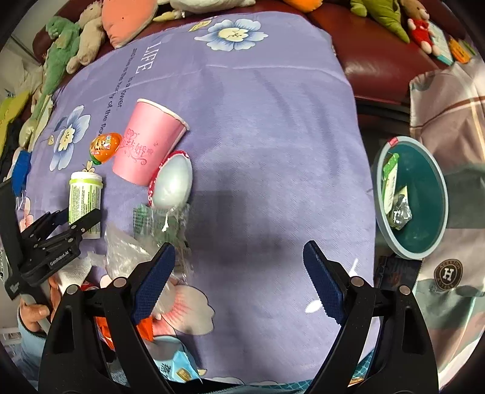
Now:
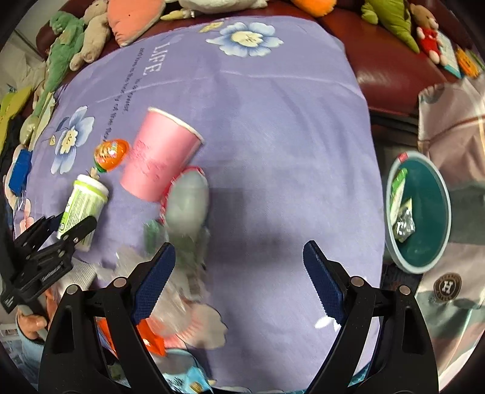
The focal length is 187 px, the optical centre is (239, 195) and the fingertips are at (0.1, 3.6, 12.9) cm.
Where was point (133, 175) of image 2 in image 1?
[124, 161]
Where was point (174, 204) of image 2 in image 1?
[161, 187]
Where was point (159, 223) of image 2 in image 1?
[148, 206]
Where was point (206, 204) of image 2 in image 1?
[190, 184]
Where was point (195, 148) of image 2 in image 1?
[181, 134]
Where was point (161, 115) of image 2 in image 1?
[148, 104]
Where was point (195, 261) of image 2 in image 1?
[178, 237]
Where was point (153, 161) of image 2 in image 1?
[142, 147]
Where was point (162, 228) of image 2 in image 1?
[149, 210]
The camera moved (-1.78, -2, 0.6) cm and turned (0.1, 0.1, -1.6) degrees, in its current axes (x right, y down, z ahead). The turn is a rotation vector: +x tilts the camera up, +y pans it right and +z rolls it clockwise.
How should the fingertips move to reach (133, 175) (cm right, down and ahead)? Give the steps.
In image 1: (124, 161)
Lens distortion: too large to triangulate
Depth by eye ≈ 16.3 cm
Right of the camera ≈ -10.5 cm
Down from the camera ≈ -2.0 cm
Offset = (right, down, depth) − fingertips = (-10.5, -2.0, 16.3) − (0.1, 3.6, 12.9) = (-10.6, -5.6, 3.4) cm
Is that point where the fingertips would close? no
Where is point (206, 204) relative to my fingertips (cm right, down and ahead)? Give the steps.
In image 1: (190, 184)
Lens distortion: small
With the camera's turn undone = (190, 184) rotated by (-0.1, -0.1, 1.6) degrees = (190, 183)
Disparity in y = 183 − 204 = -21 px
Pixels from centre = 183 − 195 = -12 px
Depth = (focal length × move down − pixels from centre × move ahead) ÷ disparity = (187 × (-2) − (-12) × 0.6) ÷ (-21) = (-374 − (-7.2)) ÷ (-21) = -366.8 ÷ (-21) = 17.5 cm
Right of the camera = (x − centre x) × depth ÷ focal length = (206 − 239) × 17.5 ÷ 187 = -3.1 cm
Down from the camera = (y − centre y) × depth ÷ focal length = (204 − 195) × 17.5 ÷ 187 = 0.8 cm
Offset = (right, down, depth) − fingertips = (-3.1, 0.8, 17.5) − (0.1, 3.6, 12.9) = (-3.2, -2.8, 4.6) cm
Is that point where the fingertips would close? no
